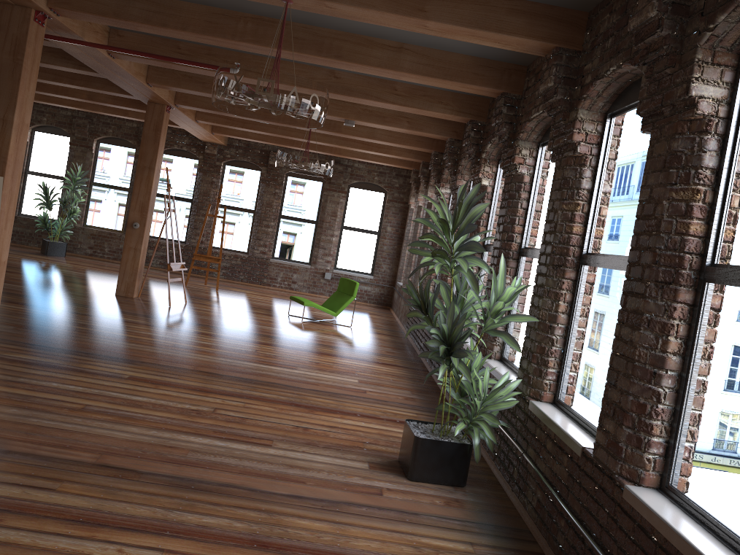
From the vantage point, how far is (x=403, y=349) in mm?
9841

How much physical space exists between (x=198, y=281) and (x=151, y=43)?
758 centimetres

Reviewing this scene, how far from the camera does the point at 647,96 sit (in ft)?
10.8

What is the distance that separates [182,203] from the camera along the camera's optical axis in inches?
592

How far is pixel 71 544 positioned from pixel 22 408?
1.93 meters

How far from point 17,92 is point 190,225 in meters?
9.39

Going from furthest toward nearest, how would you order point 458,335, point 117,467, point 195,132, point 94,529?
point 195,132 → point 458,335 → point 117,467 → point 94,529

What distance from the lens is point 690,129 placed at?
2.97 m

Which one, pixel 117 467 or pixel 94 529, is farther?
pixel 117 467

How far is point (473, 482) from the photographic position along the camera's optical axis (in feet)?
15.4

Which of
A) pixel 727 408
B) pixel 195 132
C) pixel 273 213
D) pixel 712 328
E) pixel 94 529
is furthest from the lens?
pixel 273 213

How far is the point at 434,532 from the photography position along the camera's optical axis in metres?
3.76

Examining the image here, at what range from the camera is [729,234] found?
9.24 feet

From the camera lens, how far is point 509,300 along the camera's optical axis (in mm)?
4282

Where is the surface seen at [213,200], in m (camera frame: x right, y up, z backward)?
(-3.64, 1.78, -14.94)

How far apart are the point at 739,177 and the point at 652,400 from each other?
1.07 metres

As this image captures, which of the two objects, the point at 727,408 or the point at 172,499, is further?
the point at 172,499

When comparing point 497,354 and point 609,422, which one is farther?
point 497,354

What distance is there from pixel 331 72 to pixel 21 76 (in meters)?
3.13

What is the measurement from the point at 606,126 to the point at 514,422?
2171mm

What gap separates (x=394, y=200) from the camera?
49.4ft

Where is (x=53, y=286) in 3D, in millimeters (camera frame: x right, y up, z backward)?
(-4896, -133, -10015)

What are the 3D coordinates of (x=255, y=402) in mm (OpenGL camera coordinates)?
(-999, -1089, -5710)
